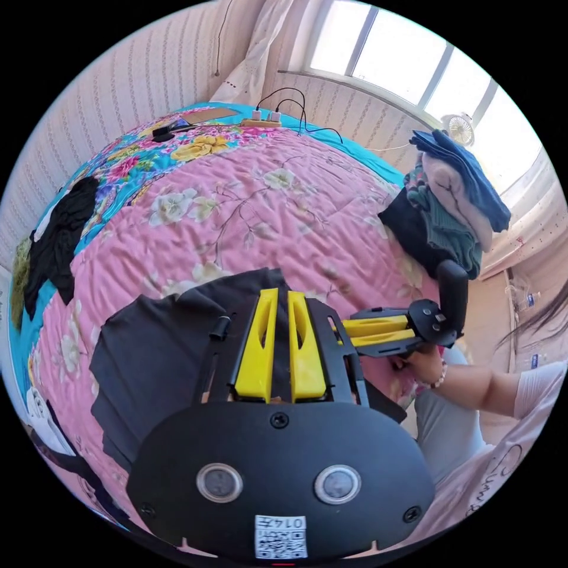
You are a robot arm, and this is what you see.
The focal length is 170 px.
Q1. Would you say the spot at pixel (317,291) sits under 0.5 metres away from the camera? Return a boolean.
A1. true

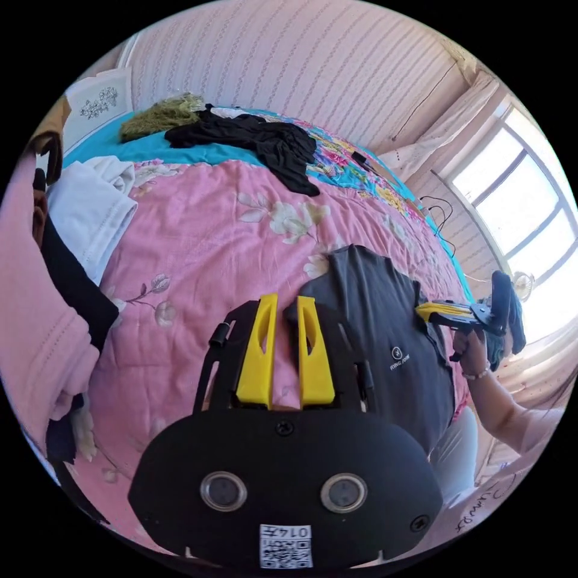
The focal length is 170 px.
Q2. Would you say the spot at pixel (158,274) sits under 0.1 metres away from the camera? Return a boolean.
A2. false

